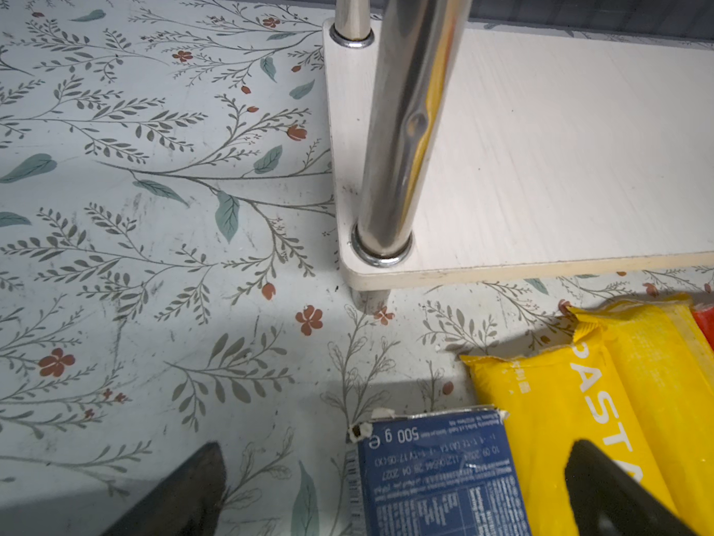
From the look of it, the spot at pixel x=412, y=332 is 0.216 m from the camera.
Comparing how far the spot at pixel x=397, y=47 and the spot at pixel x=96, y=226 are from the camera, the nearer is the spot at pixel x=397, y=47.
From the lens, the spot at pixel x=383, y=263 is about 0.161 m away.
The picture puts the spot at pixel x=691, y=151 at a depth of 0.215 m.
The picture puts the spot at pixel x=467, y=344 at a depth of 0.214 m.
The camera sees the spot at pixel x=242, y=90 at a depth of 0.303 m.
